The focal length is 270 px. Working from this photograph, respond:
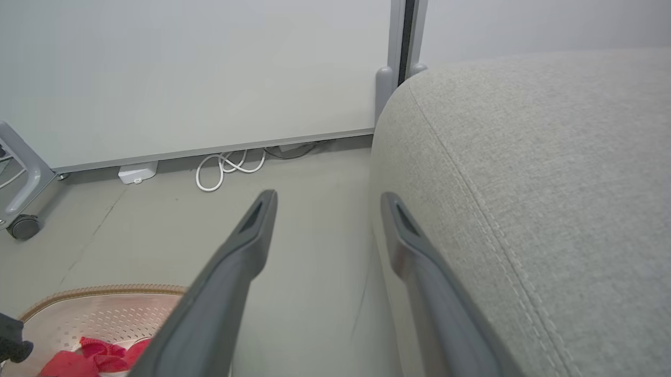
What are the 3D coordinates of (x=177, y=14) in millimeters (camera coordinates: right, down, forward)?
(-302, -333, 475)

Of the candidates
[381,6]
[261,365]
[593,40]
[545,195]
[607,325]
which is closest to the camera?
[607,325]

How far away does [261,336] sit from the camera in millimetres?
433

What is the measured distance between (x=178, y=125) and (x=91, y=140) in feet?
0.775

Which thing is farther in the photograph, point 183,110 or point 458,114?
point 183,110

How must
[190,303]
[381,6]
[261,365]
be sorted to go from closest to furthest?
[190,303]
[261,365]
[381,6]

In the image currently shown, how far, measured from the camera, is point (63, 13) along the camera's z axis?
44.4 cm

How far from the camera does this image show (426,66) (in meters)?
0.603

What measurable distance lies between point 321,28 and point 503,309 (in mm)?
562

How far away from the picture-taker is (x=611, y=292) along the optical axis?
4.58 inches

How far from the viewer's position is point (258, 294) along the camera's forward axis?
484mm

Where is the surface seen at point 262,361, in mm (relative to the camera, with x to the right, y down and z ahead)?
(-116, 275, 406)

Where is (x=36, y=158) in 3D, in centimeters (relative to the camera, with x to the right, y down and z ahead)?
(-80.2, -8.1, 64.4)

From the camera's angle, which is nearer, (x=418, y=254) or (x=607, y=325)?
(x=418, y=254)

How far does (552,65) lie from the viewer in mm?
275

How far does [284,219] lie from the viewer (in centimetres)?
60.4

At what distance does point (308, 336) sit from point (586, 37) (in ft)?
2.879

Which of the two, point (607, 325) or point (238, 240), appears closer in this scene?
point (238, 240)

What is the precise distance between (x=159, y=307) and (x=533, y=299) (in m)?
0.439

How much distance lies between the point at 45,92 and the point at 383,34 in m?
0.761

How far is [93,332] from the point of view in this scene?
0.381 meters

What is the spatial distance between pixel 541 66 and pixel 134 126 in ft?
2.625

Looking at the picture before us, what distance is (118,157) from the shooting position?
26.69 inches
